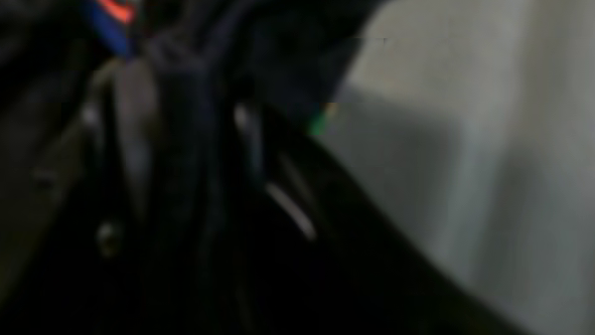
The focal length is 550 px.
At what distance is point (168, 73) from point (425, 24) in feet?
0.447

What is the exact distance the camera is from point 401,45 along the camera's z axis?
0.209m

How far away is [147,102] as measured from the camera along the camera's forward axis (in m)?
0.096

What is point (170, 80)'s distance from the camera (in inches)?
3.85

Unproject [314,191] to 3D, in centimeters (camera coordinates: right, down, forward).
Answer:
(0.2, 0.4, 8.6)

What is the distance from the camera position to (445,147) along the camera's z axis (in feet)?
0.674

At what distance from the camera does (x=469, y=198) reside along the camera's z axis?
20.4cm

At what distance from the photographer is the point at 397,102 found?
206mm

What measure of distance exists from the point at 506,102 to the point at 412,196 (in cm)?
4.7

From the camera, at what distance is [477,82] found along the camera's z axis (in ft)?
0.686

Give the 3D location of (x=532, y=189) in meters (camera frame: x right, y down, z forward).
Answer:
(0.077, 0.007, 0.205)

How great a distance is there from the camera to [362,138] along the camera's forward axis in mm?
204

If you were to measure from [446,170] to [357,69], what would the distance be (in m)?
0.047

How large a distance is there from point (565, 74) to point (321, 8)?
0.406 ft

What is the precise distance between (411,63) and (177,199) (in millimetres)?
135

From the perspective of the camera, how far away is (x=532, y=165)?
20.6 centimetres

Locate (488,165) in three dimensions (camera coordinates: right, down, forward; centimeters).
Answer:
(6.4, -0.1, 20.5)
